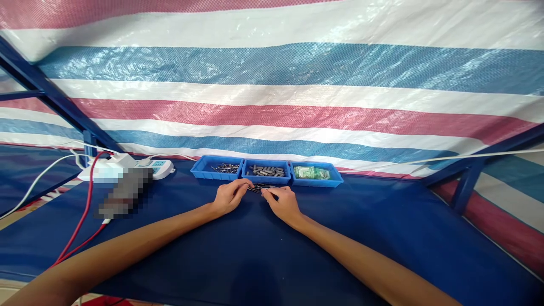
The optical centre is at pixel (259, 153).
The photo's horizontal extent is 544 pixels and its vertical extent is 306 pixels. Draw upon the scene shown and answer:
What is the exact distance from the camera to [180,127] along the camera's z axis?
1.257ft

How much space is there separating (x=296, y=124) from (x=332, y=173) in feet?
0.821

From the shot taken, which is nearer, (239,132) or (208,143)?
(239,132)

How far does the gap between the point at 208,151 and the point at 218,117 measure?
19.4 cm

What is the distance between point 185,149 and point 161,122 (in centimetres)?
13.9

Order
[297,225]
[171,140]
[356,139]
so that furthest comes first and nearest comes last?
1. [171,140]
2. [356,139]
3. [297,225]

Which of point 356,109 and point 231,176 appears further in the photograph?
point 231,176

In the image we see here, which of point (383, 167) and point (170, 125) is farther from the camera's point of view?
point (383, 167)

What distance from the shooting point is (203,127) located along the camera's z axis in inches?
14.45

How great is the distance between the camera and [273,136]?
1.247 feet

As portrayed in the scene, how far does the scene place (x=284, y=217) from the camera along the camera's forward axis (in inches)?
11.69

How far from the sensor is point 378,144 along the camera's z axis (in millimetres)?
376

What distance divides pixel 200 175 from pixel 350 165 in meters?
0.497

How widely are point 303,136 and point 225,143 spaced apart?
241 mm

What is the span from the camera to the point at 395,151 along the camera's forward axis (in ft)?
1.299

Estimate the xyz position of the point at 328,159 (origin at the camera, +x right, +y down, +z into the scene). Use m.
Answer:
(0.232, 0.028, 0.444)

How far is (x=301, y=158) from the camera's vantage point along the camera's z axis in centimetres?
44.8

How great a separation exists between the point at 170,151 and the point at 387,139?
68.9 centimetres

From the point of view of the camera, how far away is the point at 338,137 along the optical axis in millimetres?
374

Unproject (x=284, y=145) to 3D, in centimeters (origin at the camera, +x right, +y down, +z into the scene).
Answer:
(8.0, -3.1, 41.2)

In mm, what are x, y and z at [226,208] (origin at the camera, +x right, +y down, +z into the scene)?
(-72, 165, 297)

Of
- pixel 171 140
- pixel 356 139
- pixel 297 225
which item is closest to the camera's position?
pixel 297 225

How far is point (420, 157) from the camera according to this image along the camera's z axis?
1.335 ft
